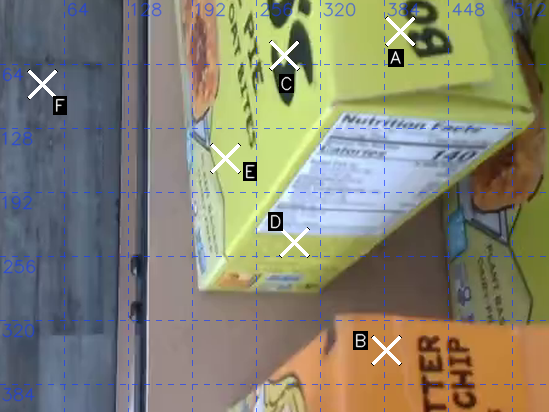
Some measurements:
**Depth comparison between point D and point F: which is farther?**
Ranking point D and point F by depth, the farther comes out as point F.

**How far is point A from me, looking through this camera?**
From the viewpoint of this photo, point A is 15.9cm away.

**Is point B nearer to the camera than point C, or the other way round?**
Of point C and point B, nearest the camera position is point B.

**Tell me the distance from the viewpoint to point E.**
From the viewpoint of this photo, point E is 23.6cm away.

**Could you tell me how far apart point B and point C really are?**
The segment joining point B and point C has a length of 8.3cm.

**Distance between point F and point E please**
A straight line from point F to point E would be 92.5cm long.

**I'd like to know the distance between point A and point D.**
Going straight from point A to point D covers 9.1cm.

